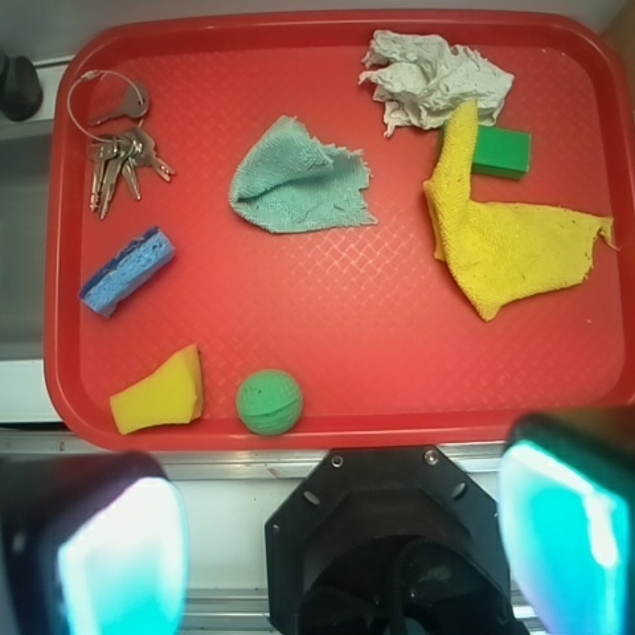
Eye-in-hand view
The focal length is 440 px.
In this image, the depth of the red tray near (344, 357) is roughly 29 centimeters.
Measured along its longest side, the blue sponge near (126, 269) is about 7 centimeters.
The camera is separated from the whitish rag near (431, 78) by 28 centimeters.
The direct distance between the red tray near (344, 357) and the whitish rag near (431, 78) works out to 19 centimeters.
